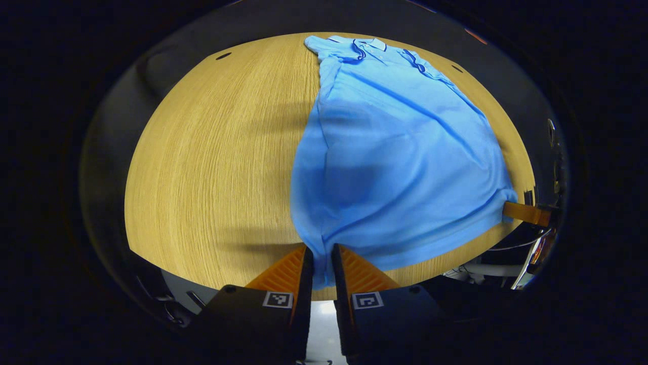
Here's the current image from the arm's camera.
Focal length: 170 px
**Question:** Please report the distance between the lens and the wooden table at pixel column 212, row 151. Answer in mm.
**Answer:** 164

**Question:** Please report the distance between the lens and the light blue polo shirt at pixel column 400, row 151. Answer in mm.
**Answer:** 156

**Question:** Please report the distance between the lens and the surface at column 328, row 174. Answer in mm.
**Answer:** 151

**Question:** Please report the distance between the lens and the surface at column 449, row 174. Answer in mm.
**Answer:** 148

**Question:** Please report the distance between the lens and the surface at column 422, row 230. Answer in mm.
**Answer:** 135

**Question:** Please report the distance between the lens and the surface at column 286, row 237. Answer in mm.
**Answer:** 142

